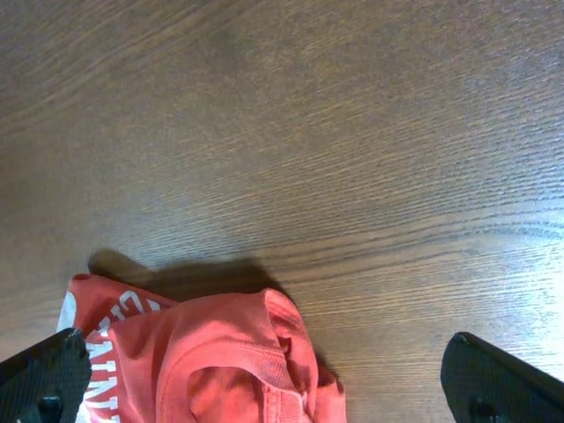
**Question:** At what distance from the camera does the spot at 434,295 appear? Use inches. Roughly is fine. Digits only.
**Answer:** 9

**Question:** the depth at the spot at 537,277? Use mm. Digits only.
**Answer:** 218

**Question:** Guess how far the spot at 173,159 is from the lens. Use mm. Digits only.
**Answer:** 262

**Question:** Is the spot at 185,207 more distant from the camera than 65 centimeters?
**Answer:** No.

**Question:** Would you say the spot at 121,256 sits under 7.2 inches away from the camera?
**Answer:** No.

